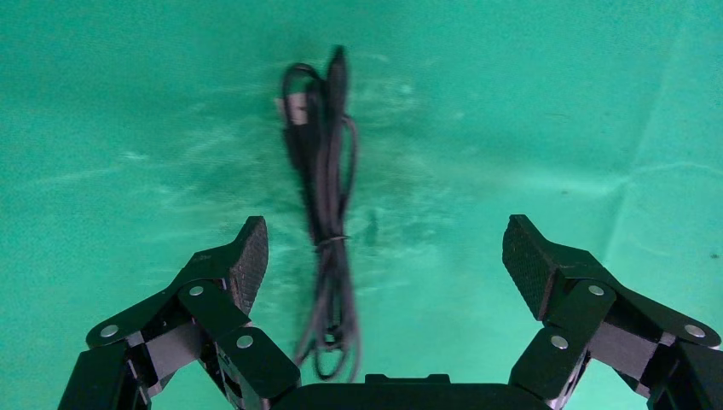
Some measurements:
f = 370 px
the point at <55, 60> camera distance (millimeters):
130
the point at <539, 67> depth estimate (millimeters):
176
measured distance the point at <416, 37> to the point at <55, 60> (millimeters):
136
